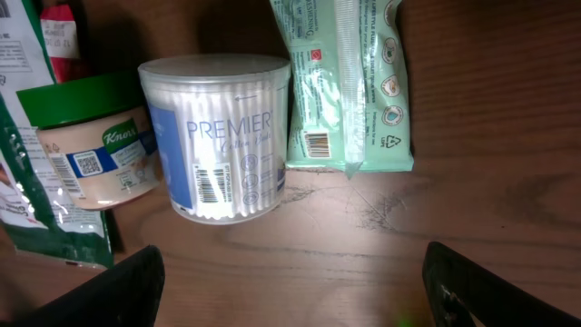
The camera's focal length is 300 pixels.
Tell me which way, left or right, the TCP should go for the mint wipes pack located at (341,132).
Right
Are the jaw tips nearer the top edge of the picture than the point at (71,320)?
Yes
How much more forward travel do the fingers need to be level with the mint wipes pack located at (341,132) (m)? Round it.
About 0.10 m
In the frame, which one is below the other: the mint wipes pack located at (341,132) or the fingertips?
The fingertips
